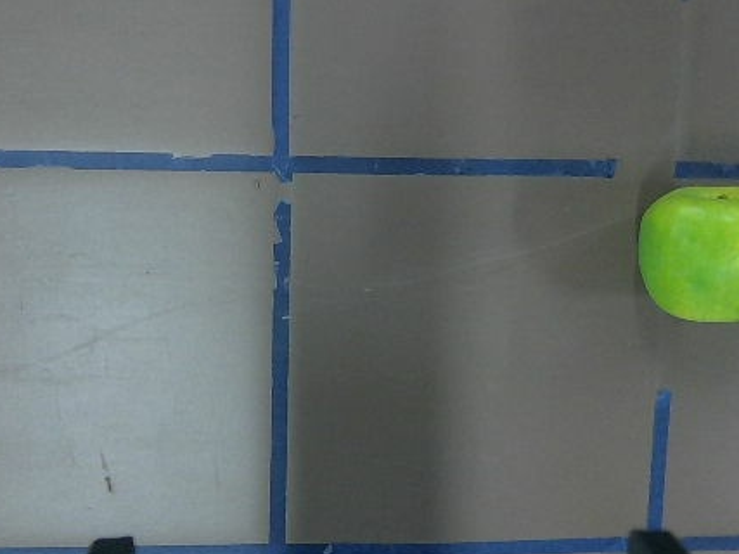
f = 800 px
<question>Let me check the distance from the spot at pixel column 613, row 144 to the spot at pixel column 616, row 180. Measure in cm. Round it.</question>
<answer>2 cm.</answer>
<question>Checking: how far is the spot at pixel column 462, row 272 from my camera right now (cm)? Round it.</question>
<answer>49 cm.</answer>
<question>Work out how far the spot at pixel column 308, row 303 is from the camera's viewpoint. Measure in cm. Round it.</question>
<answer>48 cm.</answer>
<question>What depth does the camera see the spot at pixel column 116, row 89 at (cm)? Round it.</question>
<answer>44 cm.</answer>
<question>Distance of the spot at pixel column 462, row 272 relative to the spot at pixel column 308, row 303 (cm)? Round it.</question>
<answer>9 cm.</answer>
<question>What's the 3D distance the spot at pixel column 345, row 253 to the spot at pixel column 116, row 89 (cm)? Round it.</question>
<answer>16 cm.</answer>
